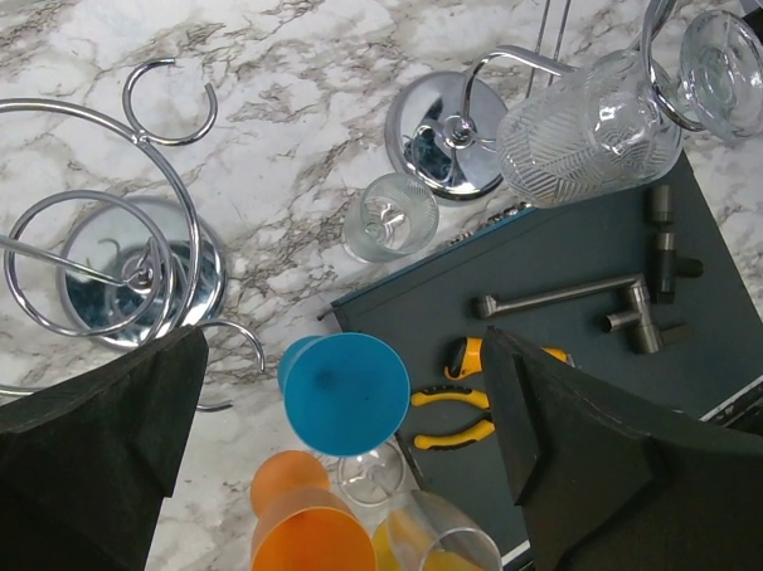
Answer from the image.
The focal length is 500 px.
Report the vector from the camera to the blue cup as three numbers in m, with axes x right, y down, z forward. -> (-0.015, 0.081, 0.362)
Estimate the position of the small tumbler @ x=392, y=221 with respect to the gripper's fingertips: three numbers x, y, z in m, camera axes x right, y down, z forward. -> (0.030, -0.063, 0.264)
